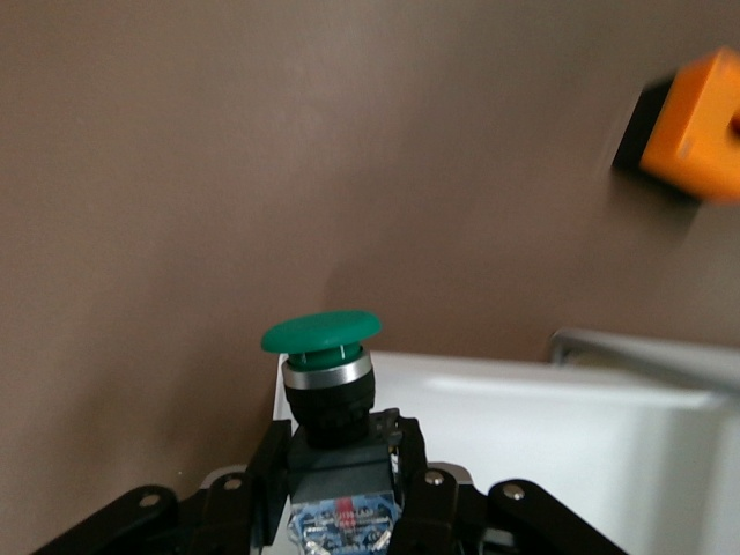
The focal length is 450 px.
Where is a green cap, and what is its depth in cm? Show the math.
Location: (320, 333)
Edge pixels: (263, 348), (374, 334)
Span in pixels = √((374 − 263)² + (348 − 334)²) = 112 px
Actual span ≈ 3.6 cm
Depth = focal length × actual span ÷ span in pixels = 450 × 3.6 ÷ 112 = 14.5 cm
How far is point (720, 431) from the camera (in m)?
0.289
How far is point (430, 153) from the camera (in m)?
0.331
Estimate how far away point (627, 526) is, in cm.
31.7
